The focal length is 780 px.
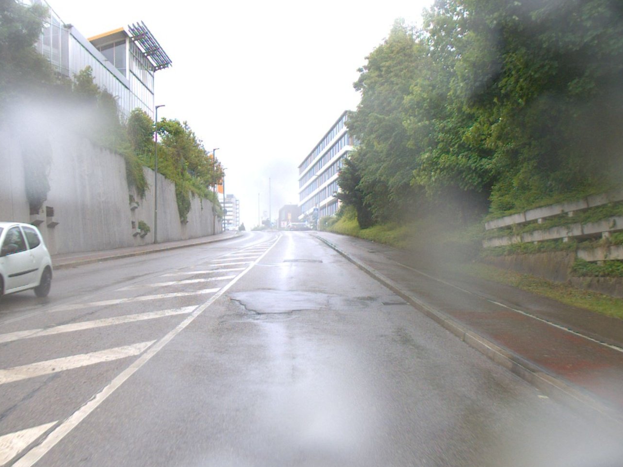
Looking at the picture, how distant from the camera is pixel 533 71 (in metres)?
16.0

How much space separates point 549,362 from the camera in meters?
8.05

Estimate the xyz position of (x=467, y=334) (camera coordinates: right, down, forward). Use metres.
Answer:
(2.11, 1.31, 10.74)

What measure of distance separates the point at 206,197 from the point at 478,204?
43051mm

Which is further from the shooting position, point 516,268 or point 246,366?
point 516,268

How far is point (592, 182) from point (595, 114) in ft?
5.53

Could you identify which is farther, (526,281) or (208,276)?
(208,276)

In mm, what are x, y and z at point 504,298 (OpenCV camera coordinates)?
(3539, 1142, 14541)

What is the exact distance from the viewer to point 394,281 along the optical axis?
18.6 meters

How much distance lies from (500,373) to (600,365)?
973 millimetres

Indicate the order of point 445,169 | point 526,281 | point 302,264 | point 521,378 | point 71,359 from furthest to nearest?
point 445,169 → point 302,264 → point 526,281 → point 71,359 → point 521,378

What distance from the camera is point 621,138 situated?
19.3 metres

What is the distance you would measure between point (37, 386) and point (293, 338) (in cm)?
404

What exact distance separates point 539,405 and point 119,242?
35230 mm

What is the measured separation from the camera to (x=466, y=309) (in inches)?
509

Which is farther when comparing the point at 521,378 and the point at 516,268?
the point at 516,268

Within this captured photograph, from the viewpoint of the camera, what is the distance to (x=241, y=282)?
19439 millimetres

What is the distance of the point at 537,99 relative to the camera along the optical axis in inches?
722

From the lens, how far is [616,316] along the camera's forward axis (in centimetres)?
1141

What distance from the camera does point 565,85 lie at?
16.5m

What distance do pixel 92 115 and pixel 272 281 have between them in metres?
19.3

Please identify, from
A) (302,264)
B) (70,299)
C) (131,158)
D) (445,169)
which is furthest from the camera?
(131,158)

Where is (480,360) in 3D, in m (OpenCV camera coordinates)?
(1.91, 1.37, 8.96)
